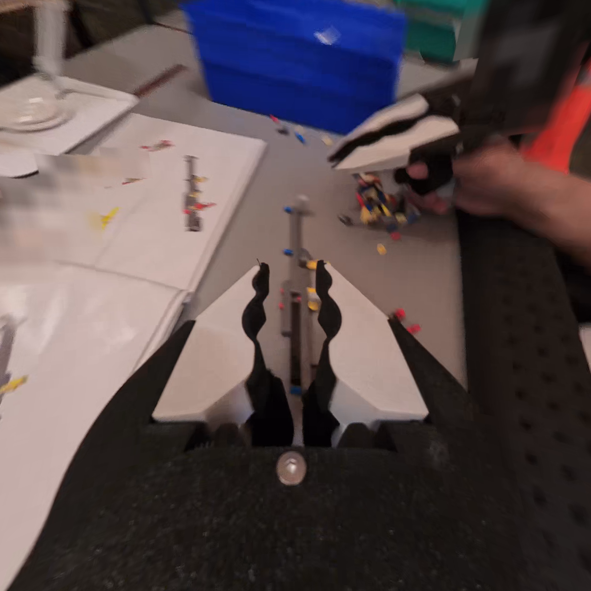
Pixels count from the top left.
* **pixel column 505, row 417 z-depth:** 18.0 centimetres
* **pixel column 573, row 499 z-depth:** 15.7 centimetres
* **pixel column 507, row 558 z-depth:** 3.9 centimetres
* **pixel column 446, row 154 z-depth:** 21.1 centimetres
